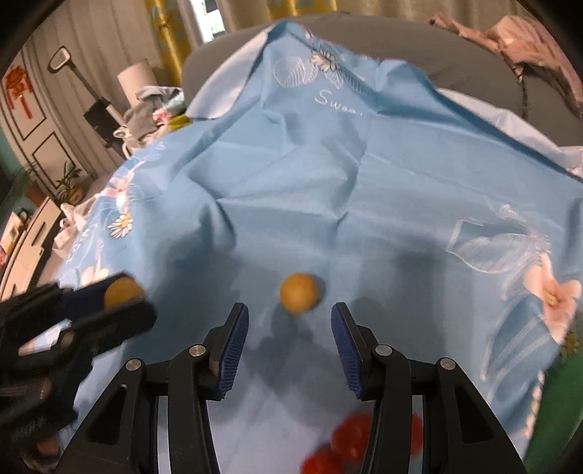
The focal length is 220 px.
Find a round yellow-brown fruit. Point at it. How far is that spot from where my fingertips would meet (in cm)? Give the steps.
Where the fingertips would meet: pixel (292, 312), depth ≈ 12.9 cm
Round yellow-brown fruit: pixel (298, 292), depth ≈ 14.1 cm
Ahead = object depth - fingertip depth = 14.1 - 12.9 = 1.2 cm
Right of the fingertips ≈ 0.4 cm
Down from the fingertips ≈ -1.0 cm
Distance = √(ahead² + right² + down²) = √(1.2² + 0.4² + (-1.0)²) = 1.6 cm
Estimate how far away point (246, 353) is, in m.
0.141
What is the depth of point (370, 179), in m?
0.199
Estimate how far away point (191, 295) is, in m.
0.163
